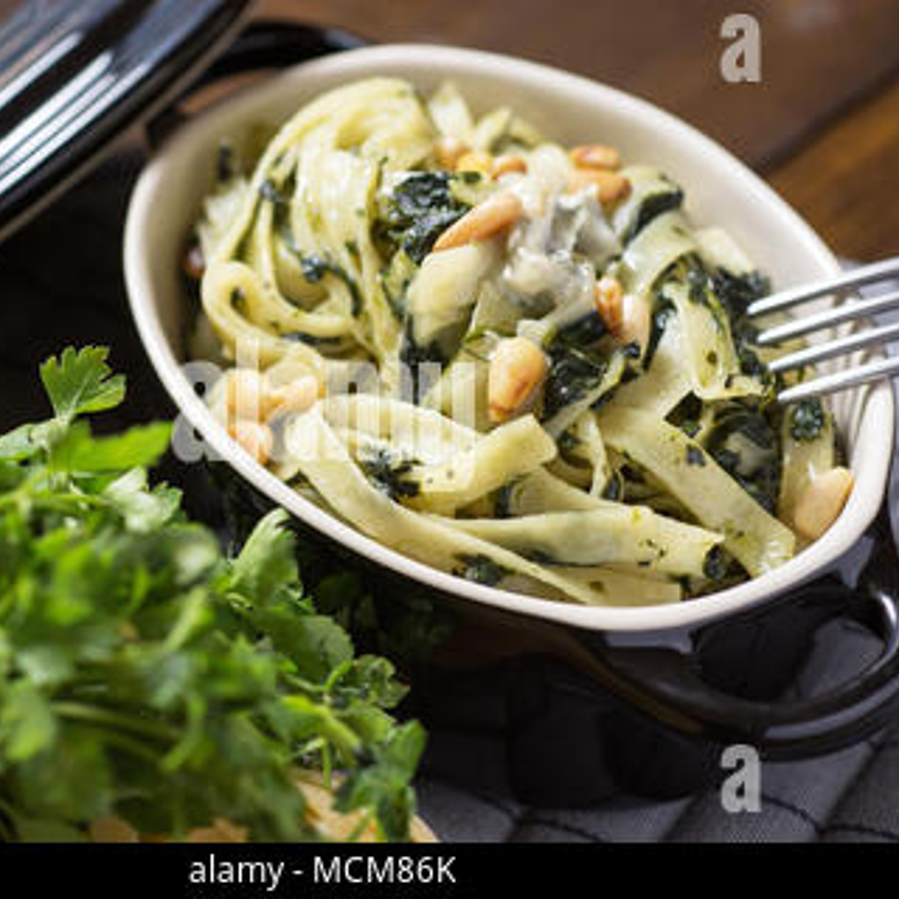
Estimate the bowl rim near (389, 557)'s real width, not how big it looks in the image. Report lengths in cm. About 8.7 centimeters, judging by the image.
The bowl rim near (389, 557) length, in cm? Maybe 13.1 centimeters.
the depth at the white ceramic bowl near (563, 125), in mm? The camera is 387 millimeters from the white ceramic bowl near (563, 125).
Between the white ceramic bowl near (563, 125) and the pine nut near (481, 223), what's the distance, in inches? Around 2.5 inches.
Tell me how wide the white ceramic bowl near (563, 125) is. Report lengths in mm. Best guess: 97 millimeters.
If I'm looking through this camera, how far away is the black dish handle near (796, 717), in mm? I'd estimate 287 millimeters.
